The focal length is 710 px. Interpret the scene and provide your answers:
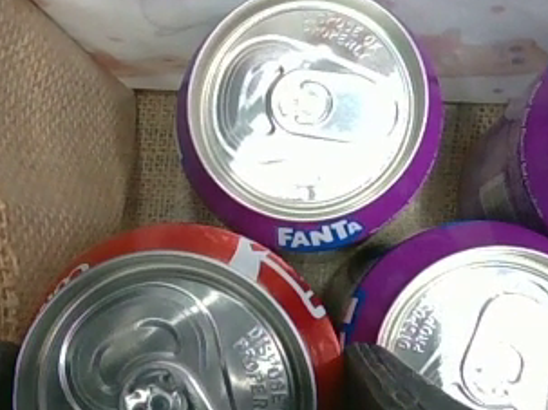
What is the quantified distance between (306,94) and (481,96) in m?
0.11

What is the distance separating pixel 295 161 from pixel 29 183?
0.07 meters

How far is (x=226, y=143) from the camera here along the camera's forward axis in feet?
0.54

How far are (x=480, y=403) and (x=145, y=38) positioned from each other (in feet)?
0.46

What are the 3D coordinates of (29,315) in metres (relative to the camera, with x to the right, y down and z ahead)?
(-0.058, 0.026, 0.165)

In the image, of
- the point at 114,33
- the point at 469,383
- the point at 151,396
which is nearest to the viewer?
the point at 151,396

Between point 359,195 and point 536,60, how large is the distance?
8.9 centimetres

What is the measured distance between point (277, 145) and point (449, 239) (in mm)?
44

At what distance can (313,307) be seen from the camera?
0.13 meters

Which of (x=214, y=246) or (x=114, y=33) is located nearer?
(x=214, y=246)

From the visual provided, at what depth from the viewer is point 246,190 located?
16.1 centimetres

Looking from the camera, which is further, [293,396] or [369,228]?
[369,228]

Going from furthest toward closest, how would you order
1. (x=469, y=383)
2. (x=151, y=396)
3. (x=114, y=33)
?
(x=114, y=33) > (x=469, y=383) > (x=151, y=396)

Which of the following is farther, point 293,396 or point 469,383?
point 469,383

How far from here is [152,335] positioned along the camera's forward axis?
12.1 centimetres

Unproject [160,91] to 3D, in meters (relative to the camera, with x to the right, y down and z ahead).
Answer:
(-0.044, -0.043, 0.273)

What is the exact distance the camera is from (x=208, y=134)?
164 millimetres

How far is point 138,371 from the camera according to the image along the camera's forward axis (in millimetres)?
118

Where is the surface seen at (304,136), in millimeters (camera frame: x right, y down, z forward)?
(7, -15, 161)

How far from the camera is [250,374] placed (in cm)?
12.1

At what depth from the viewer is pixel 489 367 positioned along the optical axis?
6.04 inches

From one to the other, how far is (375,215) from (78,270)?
69 millimetres

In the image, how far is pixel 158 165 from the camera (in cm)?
27.9
